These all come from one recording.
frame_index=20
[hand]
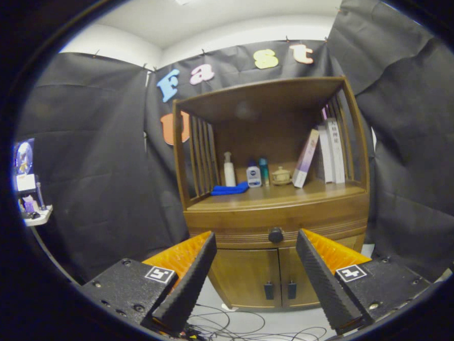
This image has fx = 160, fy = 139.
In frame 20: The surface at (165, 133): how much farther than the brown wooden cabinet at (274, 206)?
80.2 centimeters

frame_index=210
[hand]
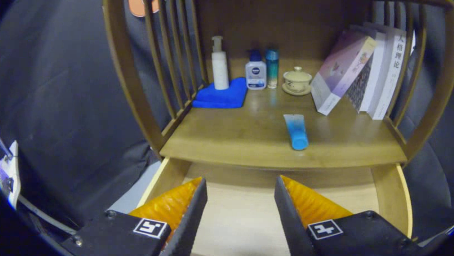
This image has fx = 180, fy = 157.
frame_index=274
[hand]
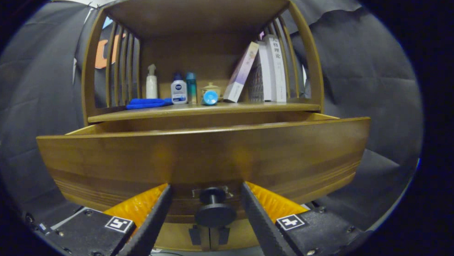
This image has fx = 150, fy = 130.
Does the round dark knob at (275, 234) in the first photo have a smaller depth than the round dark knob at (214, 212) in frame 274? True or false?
False

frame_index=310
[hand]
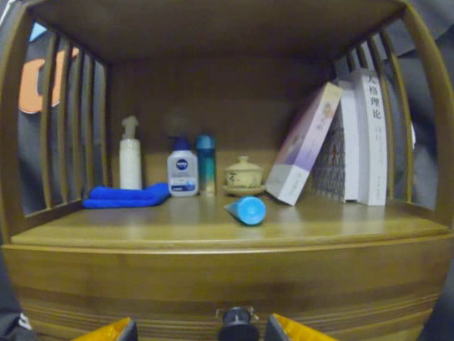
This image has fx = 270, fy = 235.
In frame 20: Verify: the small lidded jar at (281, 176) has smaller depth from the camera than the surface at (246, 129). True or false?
True

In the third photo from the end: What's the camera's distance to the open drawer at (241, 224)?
32.5 centimeters

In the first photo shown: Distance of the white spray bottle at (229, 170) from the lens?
74.9 centimeters

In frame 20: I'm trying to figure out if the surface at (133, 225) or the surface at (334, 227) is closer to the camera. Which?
The surface at (334, 227)

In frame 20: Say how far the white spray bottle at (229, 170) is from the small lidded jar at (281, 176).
23.3 centimeters

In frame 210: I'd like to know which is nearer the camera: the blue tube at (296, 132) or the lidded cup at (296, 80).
The blue tube

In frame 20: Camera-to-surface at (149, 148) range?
122.9 centimeters

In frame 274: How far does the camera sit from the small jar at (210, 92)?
30.4 centimeters

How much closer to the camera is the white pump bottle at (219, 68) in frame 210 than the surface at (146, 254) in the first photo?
53.4 centimeters

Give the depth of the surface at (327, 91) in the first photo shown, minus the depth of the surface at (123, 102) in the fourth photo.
-15.7 centimeters

